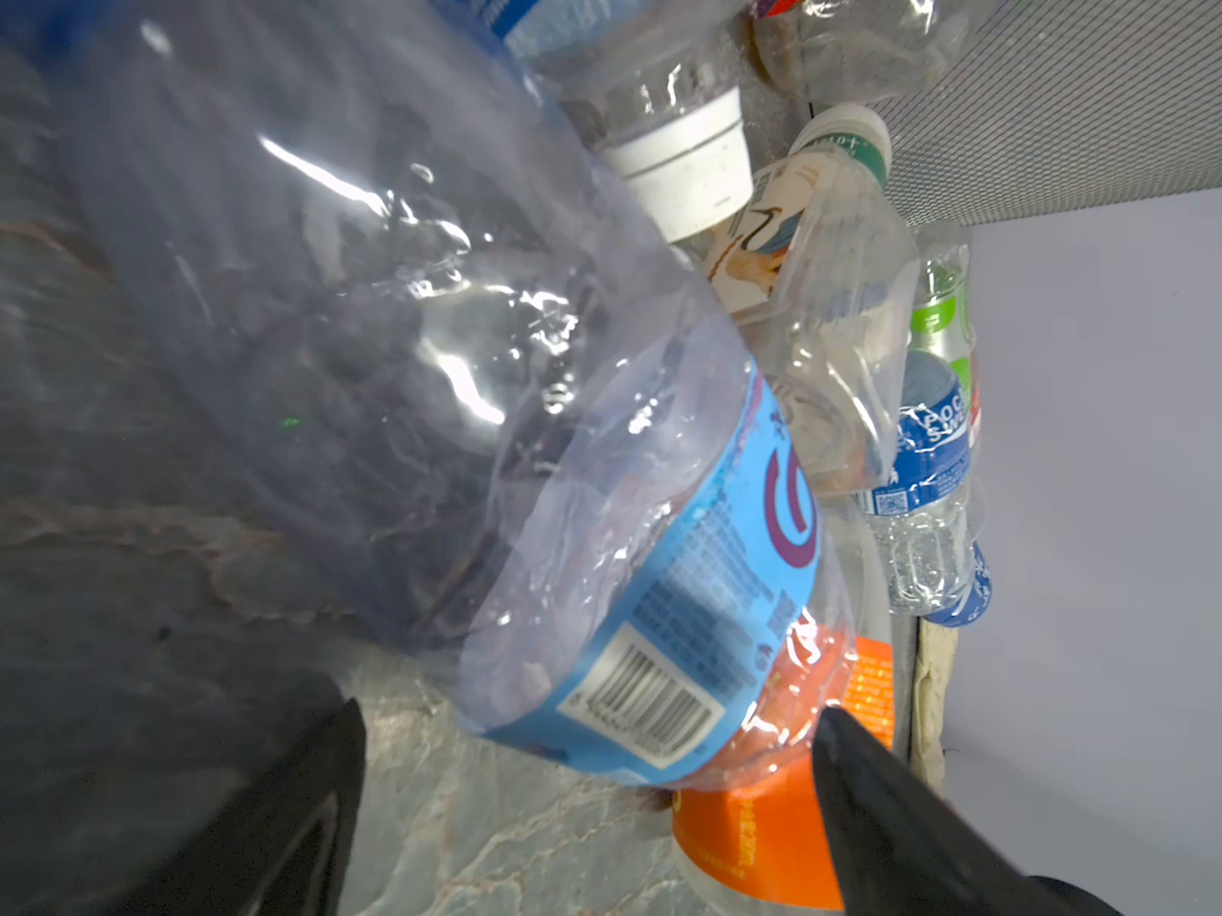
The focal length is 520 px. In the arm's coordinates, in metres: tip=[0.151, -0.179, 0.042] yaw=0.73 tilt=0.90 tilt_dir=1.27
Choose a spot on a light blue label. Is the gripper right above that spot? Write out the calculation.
Light blue label: pixel (657, 694)
Going straight down, the gripper lands at: (568, 748)
Error right in the image ≈ 0.014 m
Error up in the image ≈ 0.008 m
Image right, in the arm's axes = (cos(yaw), sin(yaw)) = (cos(0.73), sin(0.73)) = (0.745, 0.667)
Image up, in the arm's axes = (-sin(yaw), cos(yaw)) = (-0.667, 0.745)
Move = error right × image right + error up × image up = 0.014 × (0.745, 0.667) + 0.008 × (-0.667, 0.745) = (0.005, 0.015) m
Target = tip + move = (0.151, -0.179) + (0.005, 0.015) = (0.156, -0.164) m
Length of the move = √(0.005² + 0.015²) = 0.016 m
Lined up (within 0.02 m)? 0.016 < 0.02, so yes
